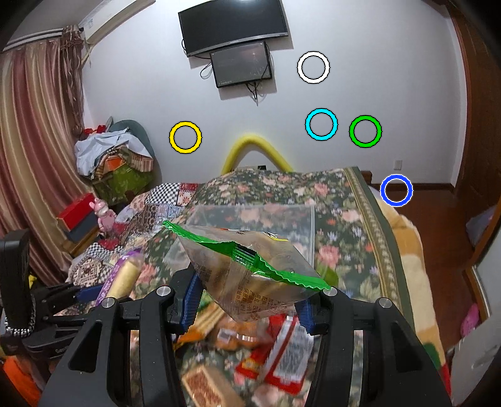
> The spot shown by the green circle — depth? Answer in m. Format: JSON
{"result_m": 1.19}
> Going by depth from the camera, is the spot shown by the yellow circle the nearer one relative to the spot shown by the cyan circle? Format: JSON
{"result": false}
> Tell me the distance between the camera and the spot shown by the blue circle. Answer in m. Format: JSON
{"result_m": 1.38}
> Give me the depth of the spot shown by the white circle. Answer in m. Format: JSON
{"result_m": 1.02}
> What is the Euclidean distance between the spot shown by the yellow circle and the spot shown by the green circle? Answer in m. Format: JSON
{"result_m": 1.45}
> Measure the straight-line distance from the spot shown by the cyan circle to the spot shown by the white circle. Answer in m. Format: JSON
{"result_m": 0.43}
